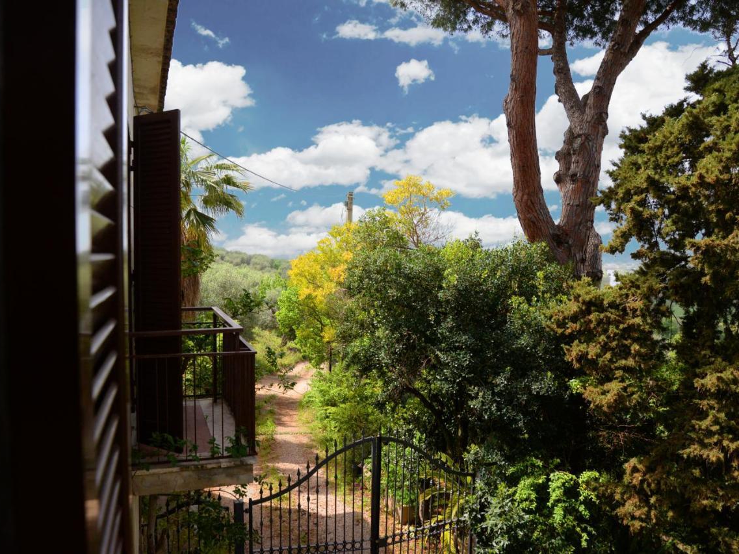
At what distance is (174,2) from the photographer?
482 centimetres

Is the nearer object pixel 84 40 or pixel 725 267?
pixel 84 40

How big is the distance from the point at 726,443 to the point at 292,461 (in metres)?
9.90

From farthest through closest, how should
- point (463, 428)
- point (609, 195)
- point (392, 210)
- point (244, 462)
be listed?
point (392, 210) → point (463, 428) → point (609, 195) → point (244, 462)

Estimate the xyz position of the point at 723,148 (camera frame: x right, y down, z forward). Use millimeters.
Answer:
(4056, -1478, 6075)

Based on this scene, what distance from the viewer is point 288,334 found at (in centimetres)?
2842

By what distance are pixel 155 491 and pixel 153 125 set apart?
10.9 feet

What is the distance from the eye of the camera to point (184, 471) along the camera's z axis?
175 inches

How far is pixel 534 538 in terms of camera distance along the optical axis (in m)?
6.97

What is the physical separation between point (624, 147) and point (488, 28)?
22.5ft

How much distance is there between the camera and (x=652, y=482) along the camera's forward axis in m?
6.37

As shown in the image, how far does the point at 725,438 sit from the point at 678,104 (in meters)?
4.42

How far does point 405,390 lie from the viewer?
9195 millimetres

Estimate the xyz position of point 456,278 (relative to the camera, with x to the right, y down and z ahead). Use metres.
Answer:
(1.46, 0.02, 8.76)

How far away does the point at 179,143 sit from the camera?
4.82 m

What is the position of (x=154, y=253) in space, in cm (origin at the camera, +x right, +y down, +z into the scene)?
(-199, -22, 472)

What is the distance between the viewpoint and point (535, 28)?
9.94 meters

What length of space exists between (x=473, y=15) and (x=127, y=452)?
1386 cm

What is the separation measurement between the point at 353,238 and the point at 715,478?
13408 millimetres

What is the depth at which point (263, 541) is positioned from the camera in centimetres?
917

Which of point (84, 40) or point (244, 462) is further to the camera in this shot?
point (244, 462)

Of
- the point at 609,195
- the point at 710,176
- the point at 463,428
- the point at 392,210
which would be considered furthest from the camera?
the point at 392,210

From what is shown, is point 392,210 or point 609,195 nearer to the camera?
point 609,195
